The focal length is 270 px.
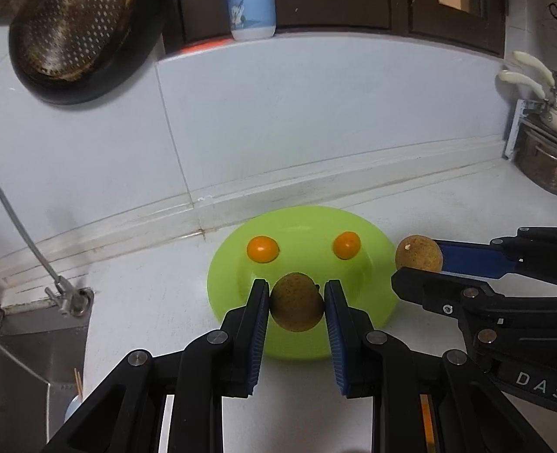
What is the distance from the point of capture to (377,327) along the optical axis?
0.222 metres

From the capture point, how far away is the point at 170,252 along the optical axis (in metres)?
0.361

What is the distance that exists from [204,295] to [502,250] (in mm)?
290

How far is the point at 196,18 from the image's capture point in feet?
0.874

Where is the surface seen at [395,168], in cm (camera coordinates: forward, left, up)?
(41.4, -19.8, 9.7)

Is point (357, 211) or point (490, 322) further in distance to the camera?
point (357, 211)

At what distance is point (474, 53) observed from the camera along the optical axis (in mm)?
320

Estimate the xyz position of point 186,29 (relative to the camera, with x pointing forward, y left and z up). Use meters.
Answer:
(0.274, 0.130, 0.262)

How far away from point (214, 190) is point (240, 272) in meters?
0.131

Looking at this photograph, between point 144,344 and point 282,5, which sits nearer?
point 144,344

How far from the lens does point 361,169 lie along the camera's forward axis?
15.62 inches

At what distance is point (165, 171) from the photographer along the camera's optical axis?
12.99 inches

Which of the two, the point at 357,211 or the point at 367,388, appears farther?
the point at 357,211

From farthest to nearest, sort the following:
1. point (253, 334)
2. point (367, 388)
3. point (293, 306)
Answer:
1. point (293, 306)
2. point (253, 334)
3. point (367, 388)

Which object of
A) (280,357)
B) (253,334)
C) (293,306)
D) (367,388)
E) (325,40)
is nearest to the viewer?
(367,388)

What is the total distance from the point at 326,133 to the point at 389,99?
0.382 feet

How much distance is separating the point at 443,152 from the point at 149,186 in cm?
50.5

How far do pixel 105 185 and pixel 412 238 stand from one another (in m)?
0.367

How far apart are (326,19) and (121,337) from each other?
510mm

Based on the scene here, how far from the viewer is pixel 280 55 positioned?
276 millimetres

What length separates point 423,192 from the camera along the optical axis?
0.406m

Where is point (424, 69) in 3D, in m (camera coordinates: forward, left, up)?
(0.324, -0.229, 0.250)

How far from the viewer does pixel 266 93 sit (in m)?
0.304
